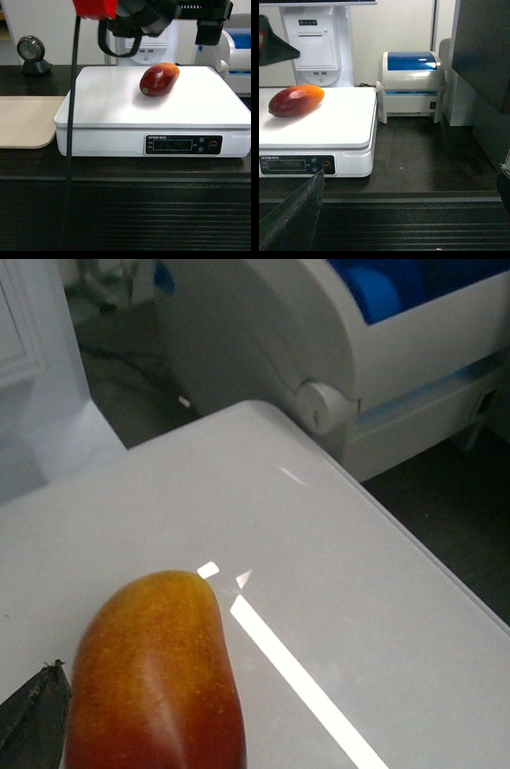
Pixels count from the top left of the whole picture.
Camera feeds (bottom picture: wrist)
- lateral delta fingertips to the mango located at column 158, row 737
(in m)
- For the fingers to line up with the mango located at column 158, row 737, the hand should shift 0.034 meters left.
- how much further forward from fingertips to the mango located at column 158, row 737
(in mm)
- Counting only the direction the gripper points, the mango located at column 158, row 737 is ahead of the jaw tips by 42 millimeters.
